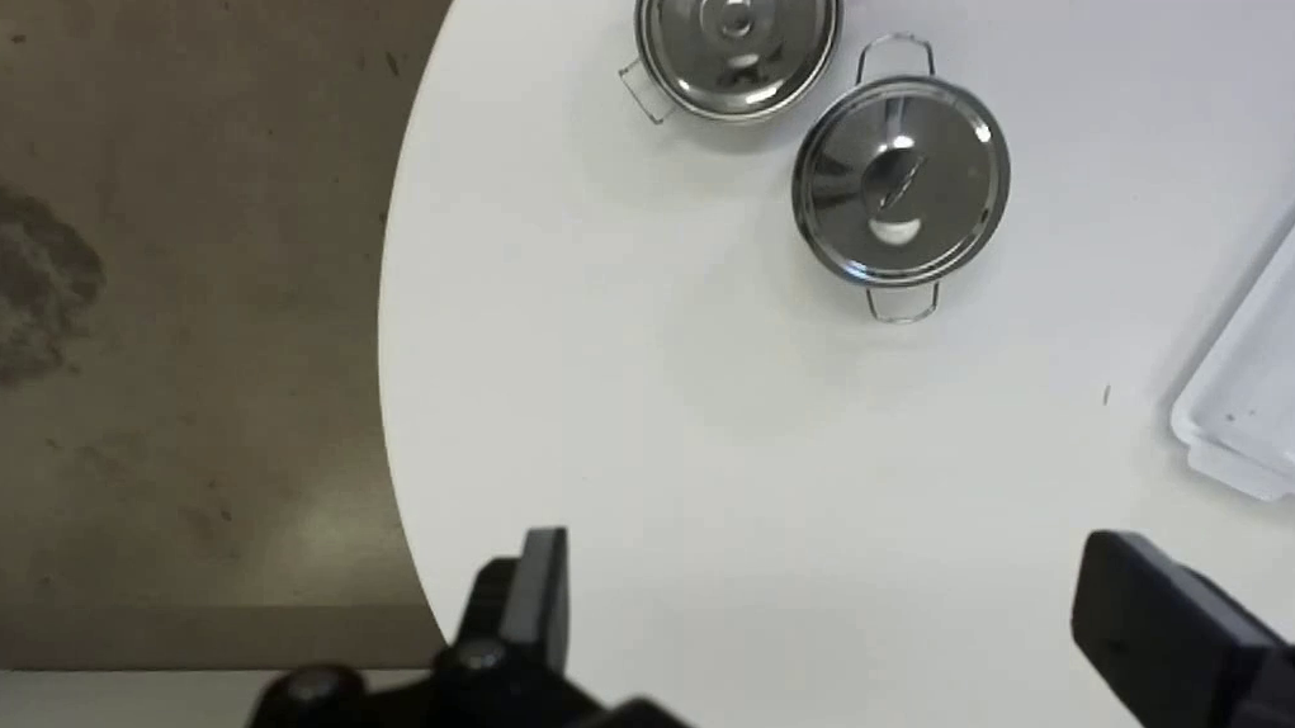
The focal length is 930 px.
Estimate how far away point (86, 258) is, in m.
1.360
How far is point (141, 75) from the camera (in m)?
1.279
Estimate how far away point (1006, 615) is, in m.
0.567
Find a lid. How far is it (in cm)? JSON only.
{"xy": [736, 52], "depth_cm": 45.7}
